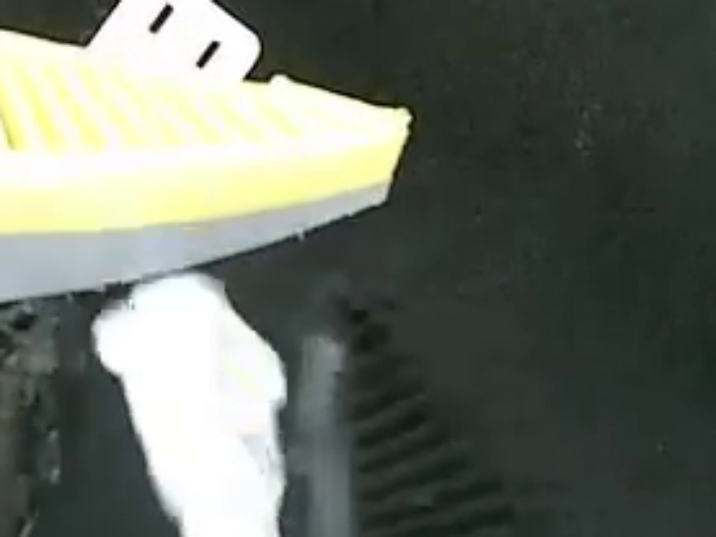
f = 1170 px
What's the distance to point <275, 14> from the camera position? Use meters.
0.259 m.

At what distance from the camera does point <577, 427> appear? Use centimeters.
29.1 cm.

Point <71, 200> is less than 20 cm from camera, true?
Yes.

